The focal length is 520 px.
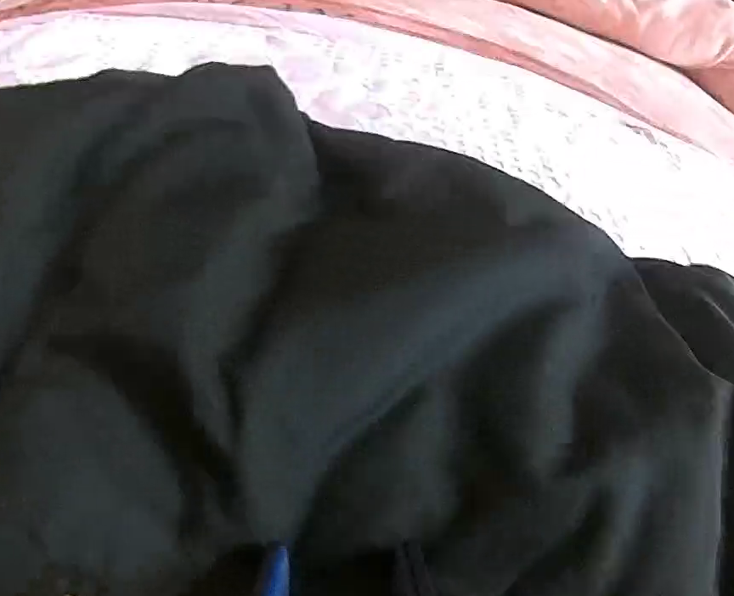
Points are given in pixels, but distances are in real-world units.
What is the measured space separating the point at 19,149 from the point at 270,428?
14.1cm

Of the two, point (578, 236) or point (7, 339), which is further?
point (578, 236)

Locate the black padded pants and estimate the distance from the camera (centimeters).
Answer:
(306,320), 13.2 centimeters

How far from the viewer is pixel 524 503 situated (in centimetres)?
11.6

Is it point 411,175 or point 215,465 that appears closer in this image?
point 215,465

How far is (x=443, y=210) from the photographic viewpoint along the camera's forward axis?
6.97 inches

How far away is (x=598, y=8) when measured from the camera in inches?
28.15

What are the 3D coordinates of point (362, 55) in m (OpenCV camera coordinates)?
(-0.001, -0.194, 0.382)

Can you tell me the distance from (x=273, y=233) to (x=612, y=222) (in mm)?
210

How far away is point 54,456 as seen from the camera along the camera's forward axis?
10.0cm

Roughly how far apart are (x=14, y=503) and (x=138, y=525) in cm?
3.1

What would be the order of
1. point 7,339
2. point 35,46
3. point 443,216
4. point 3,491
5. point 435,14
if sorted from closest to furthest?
point 3,491 → point 7,339 → point 443,216 → point 35,46 → point 435,14

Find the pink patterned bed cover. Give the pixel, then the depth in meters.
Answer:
(426, 83), 0.359 meters

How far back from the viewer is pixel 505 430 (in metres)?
0.13

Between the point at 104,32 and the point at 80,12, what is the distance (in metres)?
0.10

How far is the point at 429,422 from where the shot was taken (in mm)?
126

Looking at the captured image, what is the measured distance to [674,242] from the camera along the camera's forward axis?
29.0cm

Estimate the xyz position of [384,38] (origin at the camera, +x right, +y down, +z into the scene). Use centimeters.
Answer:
(1.7, -23.3, 42.4)

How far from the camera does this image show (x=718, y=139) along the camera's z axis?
1.780 ft
